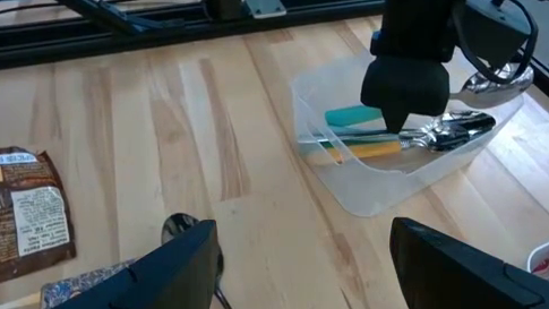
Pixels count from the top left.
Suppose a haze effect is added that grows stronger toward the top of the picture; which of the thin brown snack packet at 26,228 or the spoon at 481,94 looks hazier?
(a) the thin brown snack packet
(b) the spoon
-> (b) the spoon
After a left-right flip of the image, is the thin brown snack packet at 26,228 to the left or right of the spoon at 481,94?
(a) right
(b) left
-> (a) right
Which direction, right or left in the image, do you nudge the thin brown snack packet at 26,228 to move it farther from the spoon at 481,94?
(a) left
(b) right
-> (a) left
